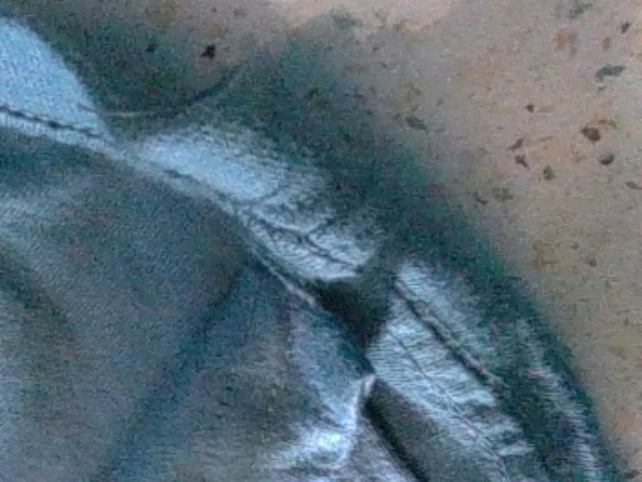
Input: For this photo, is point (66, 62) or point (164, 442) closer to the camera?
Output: point (66, 62)
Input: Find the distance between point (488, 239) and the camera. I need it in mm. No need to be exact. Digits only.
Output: 91
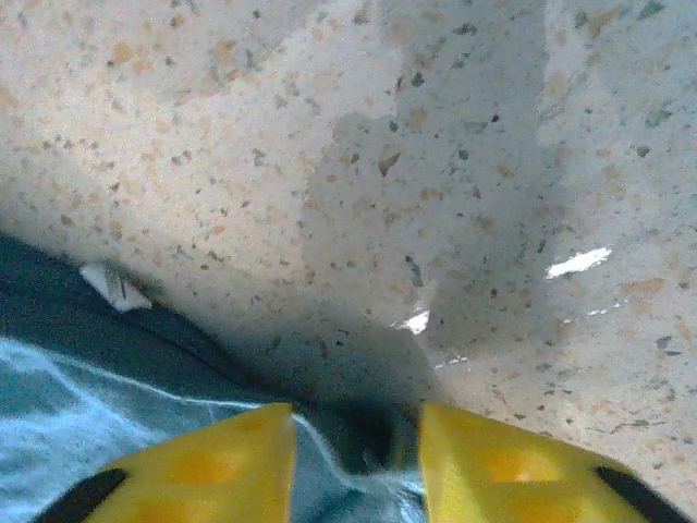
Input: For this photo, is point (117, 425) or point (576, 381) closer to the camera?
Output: point (576, 381)
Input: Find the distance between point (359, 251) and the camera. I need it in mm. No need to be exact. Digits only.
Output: 93
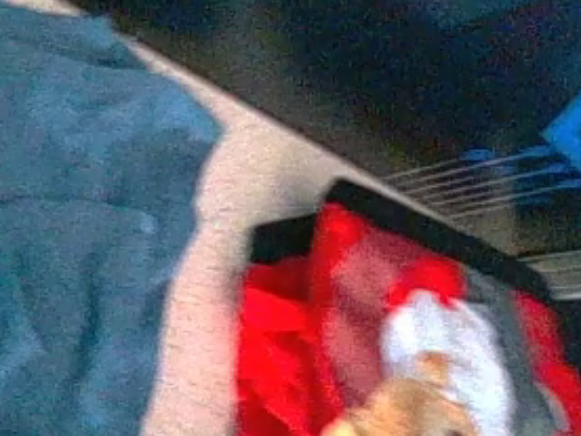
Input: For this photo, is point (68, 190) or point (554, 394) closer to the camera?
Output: point (68, 190)
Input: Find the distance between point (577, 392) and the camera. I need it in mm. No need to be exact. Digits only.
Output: 594
